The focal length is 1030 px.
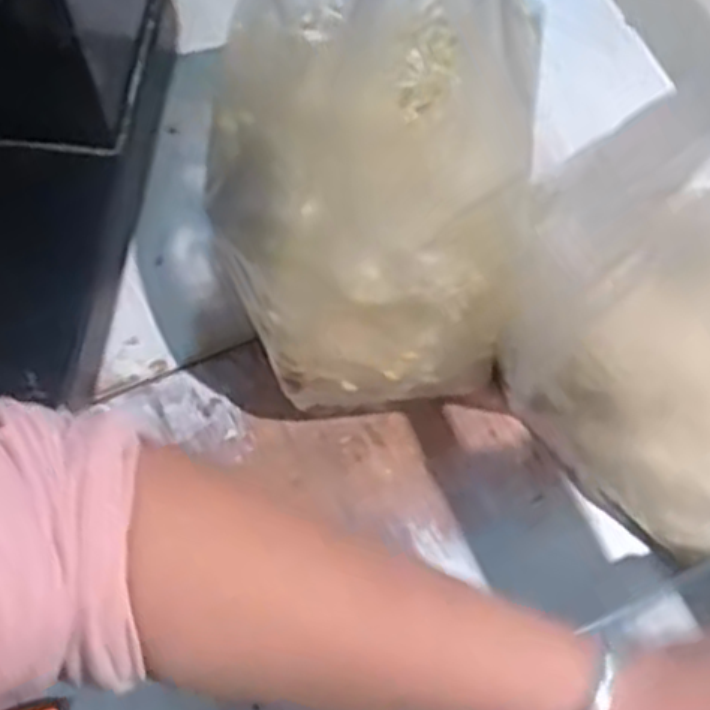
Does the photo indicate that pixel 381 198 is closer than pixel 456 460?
Yes

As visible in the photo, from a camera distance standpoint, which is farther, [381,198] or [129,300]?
[129,300]

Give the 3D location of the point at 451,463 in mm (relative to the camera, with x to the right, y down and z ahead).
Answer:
(66, 74, 693)

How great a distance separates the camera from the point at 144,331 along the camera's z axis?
2.423 ft

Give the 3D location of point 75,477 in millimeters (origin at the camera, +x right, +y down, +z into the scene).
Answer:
(-94, 42, 351)

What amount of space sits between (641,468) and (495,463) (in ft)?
0.316

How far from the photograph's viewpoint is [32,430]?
35.1 cm

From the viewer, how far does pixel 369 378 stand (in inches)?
25.37

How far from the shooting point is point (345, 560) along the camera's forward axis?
35.5 centimetres

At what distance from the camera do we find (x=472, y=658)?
34.5 cm

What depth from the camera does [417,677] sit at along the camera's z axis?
0.345 meters

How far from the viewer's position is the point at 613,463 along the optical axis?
675 millimetres

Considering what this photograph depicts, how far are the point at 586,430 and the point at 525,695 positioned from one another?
0.356 m

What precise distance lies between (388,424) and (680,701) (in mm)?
401

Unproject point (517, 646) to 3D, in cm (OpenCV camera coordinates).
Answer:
(5.6, 10.0, 34.5)

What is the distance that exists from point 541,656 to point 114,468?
16.1 cm

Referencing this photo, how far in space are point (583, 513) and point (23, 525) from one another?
0.445 meters

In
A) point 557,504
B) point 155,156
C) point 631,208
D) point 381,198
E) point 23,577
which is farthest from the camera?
point 155,156

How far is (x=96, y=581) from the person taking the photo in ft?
1.141

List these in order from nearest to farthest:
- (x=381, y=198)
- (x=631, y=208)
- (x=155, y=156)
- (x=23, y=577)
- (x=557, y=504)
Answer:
(x=23, y=577), (x=631, y=208), (x=381, y=198), (x=557, y=504), (x=155, y=156)

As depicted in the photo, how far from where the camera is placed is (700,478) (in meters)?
0.649

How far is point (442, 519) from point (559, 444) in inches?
3.72

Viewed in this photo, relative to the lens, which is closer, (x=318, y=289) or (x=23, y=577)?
(x=23, y=577)
